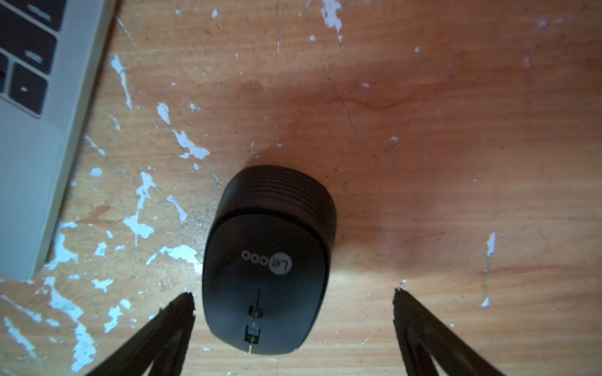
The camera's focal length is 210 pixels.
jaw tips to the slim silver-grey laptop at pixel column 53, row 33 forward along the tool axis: 1.9 inches
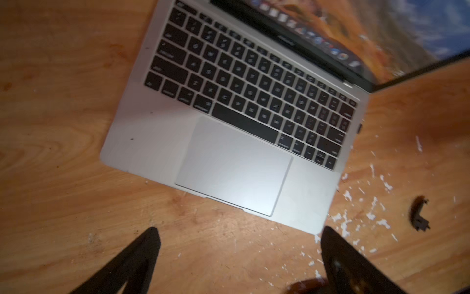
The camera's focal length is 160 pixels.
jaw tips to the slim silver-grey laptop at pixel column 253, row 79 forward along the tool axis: 6.3 inches
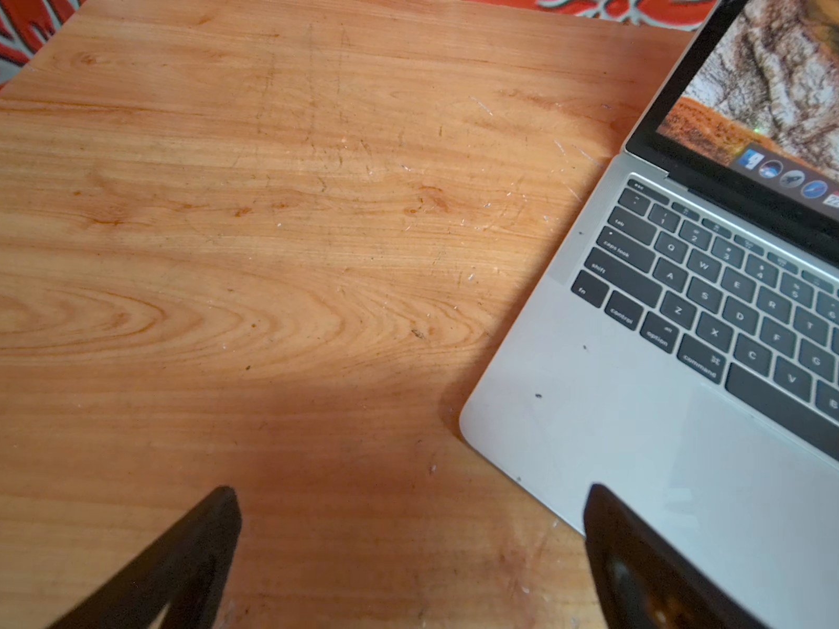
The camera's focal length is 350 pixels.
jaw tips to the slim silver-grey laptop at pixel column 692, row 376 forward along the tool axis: 2.8 inches
